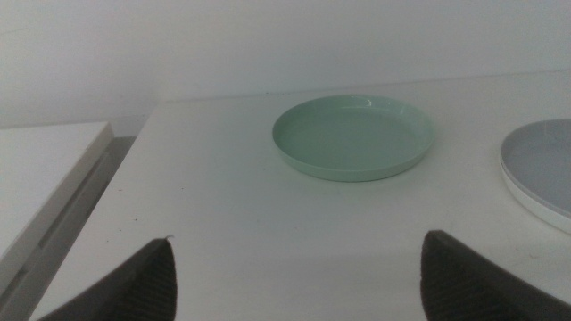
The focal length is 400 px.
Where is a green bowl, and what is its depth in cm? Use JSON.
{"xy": [354, 136], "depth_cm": 48.3}
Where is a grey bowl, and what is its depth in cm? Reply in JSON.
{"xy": [544, 165], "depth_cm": 39.8}
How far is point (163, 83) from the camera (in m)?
0.614
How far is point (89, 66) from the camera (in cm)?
59.8
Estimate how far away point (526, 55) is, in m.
0.601
